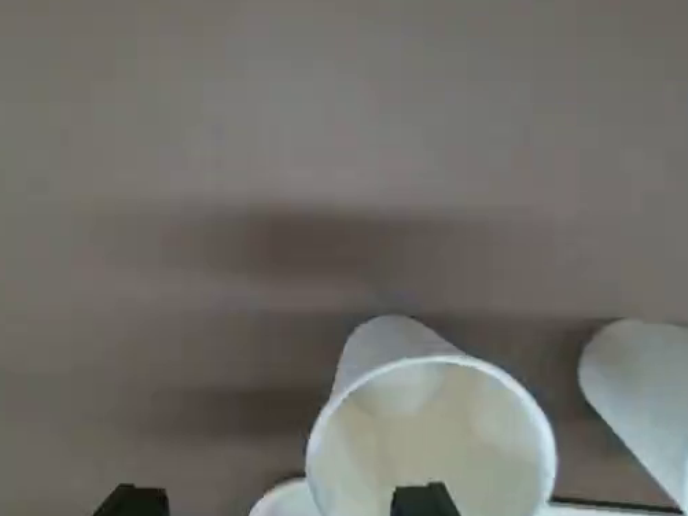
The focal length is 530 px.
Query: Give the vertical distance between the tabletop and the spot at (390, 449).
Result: It's 35 mm up.
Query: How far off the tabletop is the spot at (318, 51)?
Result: Its height is 0 mm.
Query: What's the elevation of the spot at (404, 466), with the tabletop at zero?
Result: Its height is 48 mm.
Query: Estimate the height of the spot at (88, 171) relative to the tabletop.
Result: It's 0 mm up.
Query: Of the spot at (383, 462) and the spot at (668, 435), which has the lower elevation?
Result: It's the spot at (383, 462).
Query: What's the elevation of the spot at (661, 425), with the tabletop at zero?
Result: It's 82 mm up.
